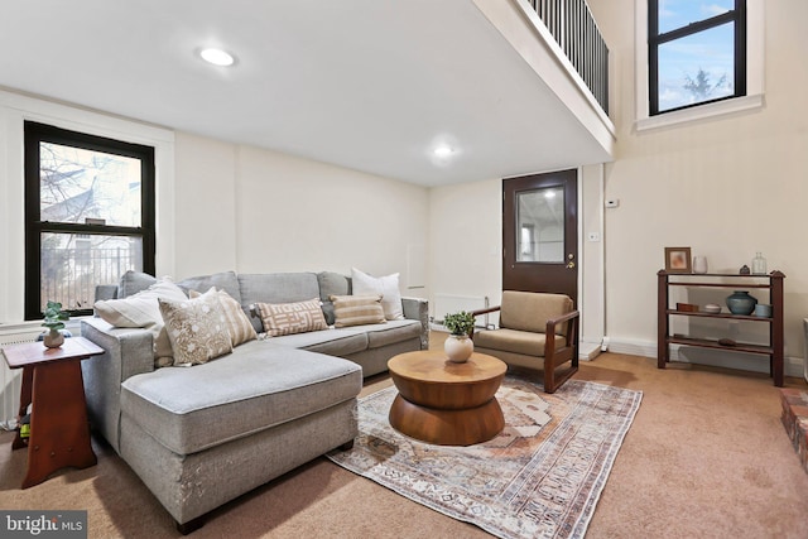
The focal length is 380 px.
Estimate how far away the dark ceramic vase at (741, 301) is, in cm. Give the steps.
Endpoints: (725, 302), (758, 302)
Physical span ≈ 28.0 cm
Span in pixels = 758 - 725 = 33 px
Distance from the camera = focal length · physical span / span in pixels = 380 · 28.0 / 33 = 322.4 cm
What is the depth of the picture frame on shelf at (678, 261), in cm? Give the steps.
Endpoints: (664, 259), (691, 259)
Physical span ≈ 26.1 cm
Span in pixels = 691 - 664 = 27 px
Distance from the camera = focal length · physical span / span in pixels = 380 · 26.1 / 27 = 367.3 cm
